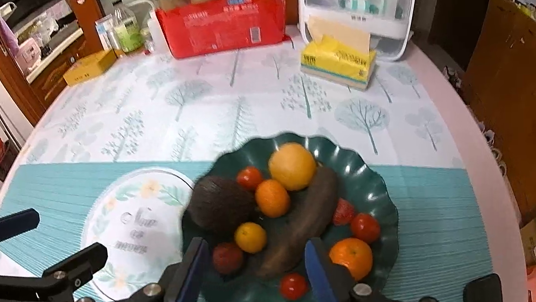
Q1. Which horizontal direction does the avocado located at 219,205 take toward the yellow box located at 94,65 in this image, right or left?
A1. left

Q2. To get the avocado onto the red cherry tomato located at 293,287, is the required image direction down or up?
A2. down

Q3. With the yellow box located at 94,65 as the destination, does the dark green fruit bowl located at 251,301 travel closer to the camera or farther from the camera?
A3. farther

